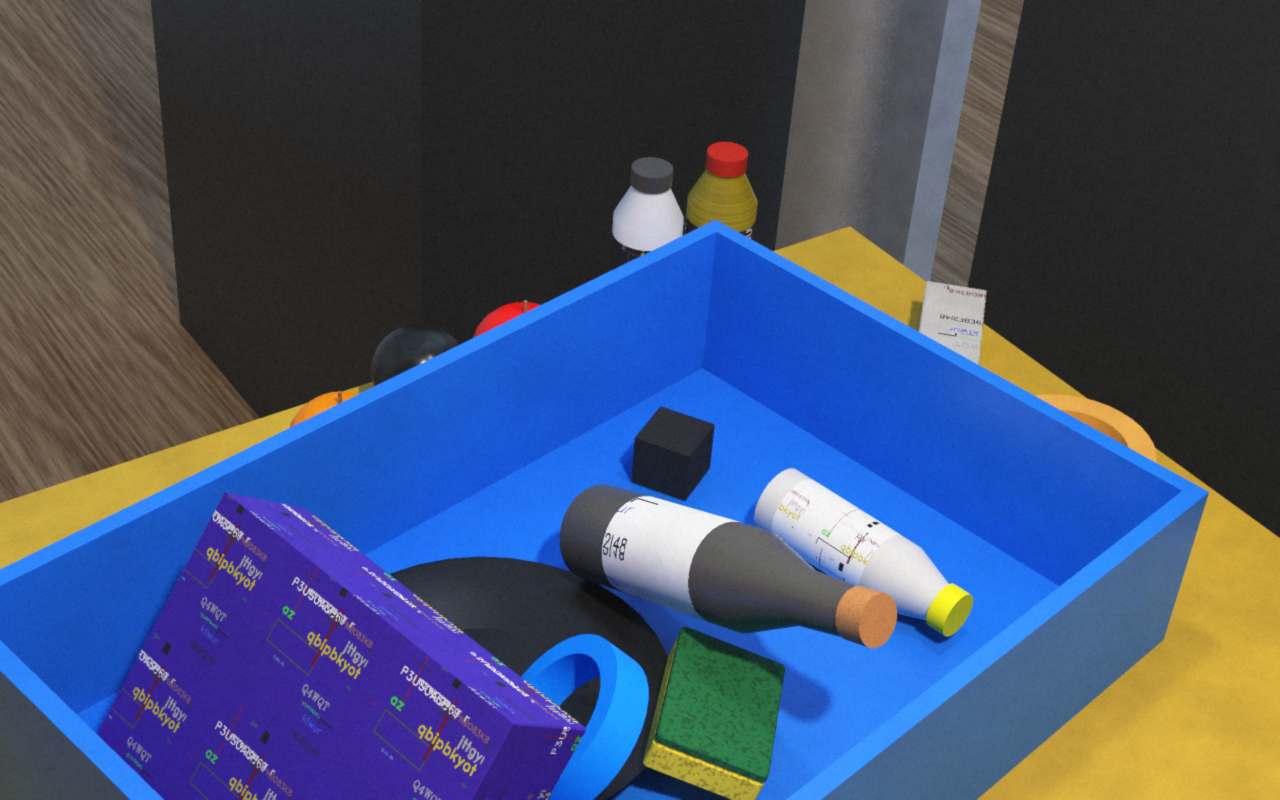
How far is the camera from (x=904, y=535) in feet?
4.205

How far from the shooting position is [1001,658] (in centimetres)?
102.5

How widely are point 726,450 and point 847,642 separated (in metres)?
0.199

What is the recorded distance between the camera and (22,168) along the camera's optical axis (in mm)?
3316

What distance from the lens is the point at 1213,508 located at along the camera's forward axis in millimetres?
1331

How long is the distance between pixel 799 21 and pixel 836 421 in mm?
1086

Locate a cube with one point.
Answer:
[672, 453]

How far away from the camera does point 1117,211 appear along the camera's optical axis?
5.185 feet

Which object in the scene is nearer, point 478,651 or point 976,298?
point 478,651

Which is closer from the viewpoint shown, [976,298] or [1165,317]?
[976,298]

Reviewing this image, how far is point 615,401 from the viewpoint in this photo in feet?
4.455

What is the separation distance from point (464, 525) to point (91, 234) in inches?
82.12

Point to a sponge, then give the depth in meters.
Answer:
[716,716], 1.076 meters

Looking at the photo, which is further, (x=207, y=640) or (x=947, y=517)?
(x=947, y=517)

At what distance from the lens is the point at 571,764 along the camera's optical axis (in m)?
0.999

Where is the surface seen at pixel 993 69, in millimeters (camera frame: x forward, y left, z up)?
(3864, -705, 659)

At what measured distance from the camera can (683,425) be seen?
1296 millimetres

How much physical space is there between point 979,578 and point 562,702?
29.7 centimetres

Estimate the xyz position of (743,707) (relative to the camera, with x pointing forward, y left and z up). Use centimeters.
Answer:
(109.0, -5.8, -17.3)
